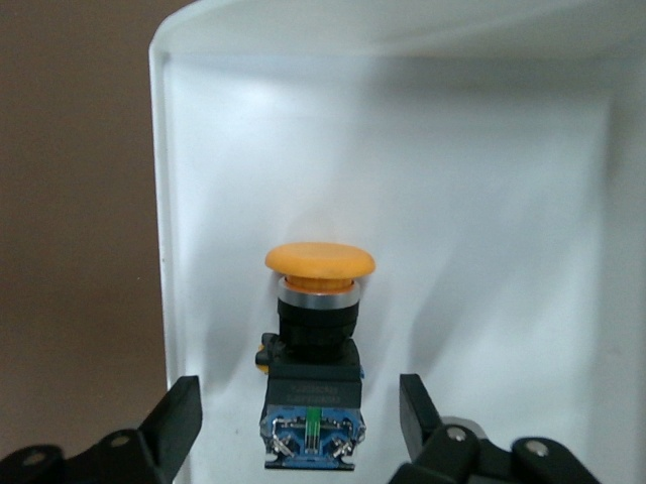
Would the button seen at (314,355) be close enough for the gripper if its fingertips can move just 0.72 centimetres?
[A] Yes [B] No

B

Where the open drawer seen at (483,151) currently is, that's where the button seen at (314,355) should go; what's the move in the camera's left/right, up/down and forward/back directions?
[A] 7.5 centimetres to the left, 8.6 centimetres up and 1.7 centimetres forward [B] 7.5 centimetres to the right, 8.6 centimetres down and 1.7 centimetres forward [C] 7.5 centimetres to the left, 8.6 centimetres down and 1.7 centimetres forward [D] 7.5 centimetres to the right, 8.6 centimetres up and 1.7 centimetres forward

D

